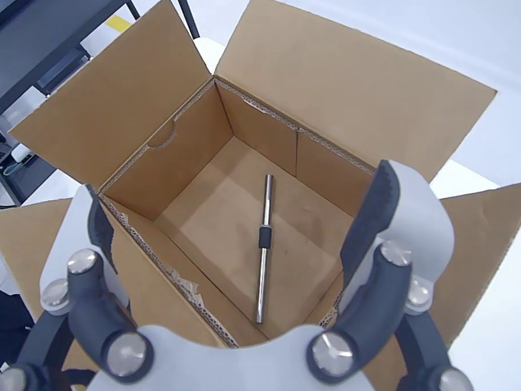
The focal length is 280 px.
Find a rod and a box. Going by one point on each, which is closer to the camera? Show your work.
Rod: pixel (265, 232), depth ≈ 42.3 cm
Box: pixel (306, 99), depth ≈ 32.0 cm
Compare the depths: 32.0 < 42.3
Closer: box
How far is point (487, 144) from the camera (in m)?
1.06
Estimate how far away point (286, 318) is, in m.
0.39
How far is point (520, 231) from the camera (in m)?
0.38
